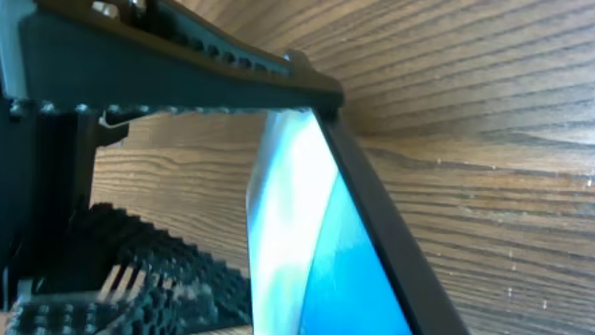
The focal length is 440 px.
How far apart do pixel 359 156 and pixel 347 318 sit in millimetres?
35

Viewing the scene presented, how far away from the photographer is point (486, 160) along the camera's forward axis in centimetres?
18.9

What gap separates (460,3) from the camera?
19.9cm

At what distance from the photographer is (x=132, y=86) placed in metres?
0.091

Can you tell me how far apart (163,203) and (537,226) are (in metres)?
0.271

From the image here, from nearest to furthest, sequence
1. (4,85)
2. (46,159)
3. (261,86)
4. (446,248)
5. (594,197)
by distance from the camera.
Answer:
(4,85)
(261,86)
(46,159)
(594,197)
(446,248)

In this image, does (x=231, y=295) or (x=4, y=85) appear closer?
(x=4, y=85)

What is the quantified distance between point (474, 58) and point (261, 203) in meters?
0.115

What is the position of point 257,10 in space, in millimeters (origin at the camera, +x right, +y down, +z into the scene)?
(-27, -106, 288)

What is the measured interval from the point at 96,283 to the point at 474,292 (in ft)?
0.499

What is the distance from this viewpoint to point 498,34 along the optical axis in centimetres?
18.7

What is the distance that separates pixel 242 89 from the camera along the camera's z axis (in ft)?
0.337

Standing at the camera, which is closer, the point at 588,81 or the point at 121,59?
the point at 121,59

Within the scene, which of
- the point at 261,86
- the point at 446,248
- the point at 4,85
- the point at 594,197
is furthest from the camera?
the point at 446,248

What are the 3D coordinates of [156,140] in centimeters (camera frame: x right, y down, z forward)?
(-11.9, -2.3, 36.5)

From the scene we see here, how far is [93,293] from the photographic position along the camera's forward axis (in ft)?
0.459

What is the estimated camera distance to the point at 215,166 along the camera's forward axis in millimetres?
311

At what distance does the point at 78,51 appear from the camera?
8.4 centimetres

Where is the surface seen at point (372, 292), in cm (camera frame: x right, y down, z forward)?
(1.1, 1.9, 6.8)

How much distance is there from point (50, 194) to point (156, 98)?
2.99 inches

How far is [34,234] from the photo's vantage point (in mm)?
141

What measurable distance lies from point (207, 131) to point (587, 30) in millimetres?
235
